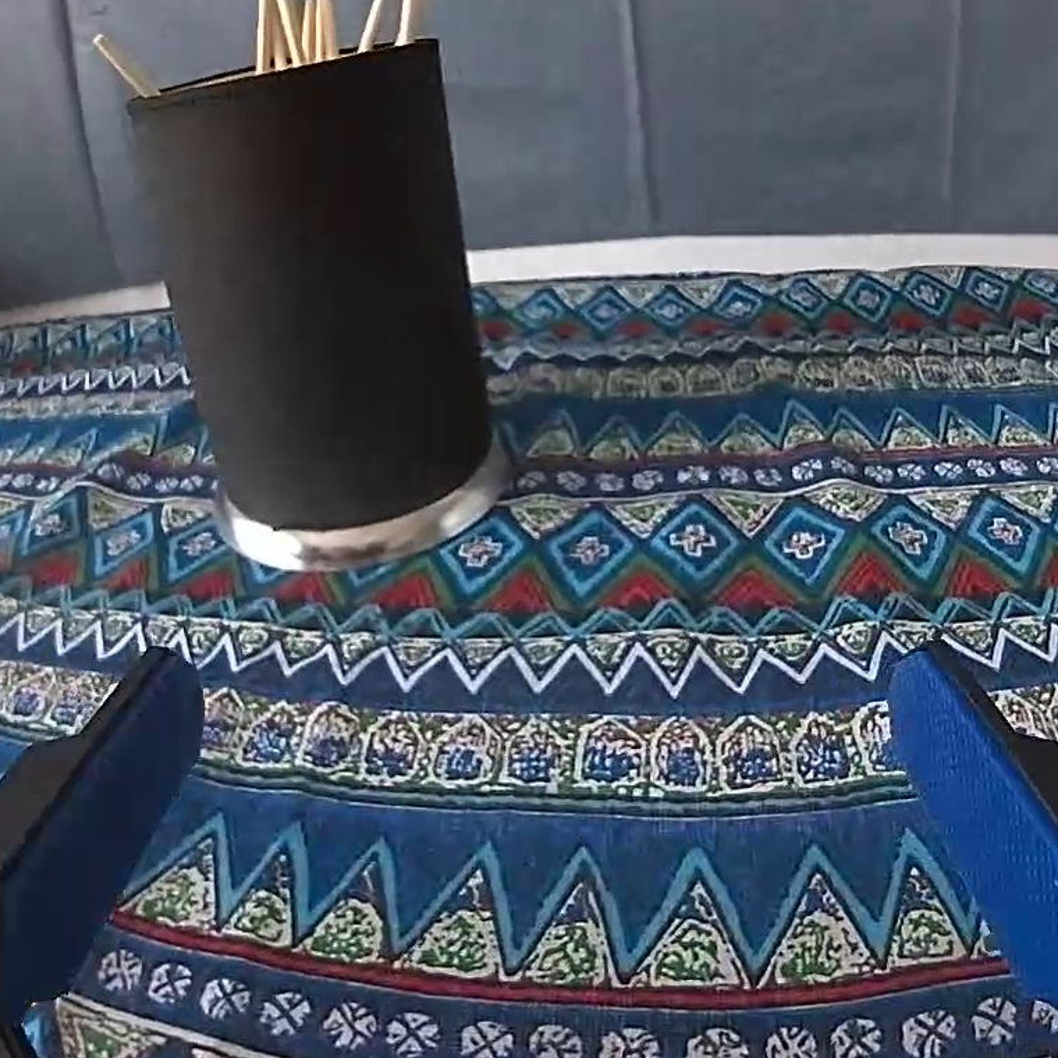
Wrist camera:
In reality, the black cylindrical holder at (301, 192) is 3.9in wide.
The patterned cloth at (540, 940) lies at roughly 6.3in from the camera.
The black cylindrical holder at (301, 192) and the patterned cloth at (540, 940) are 8.1in apart.
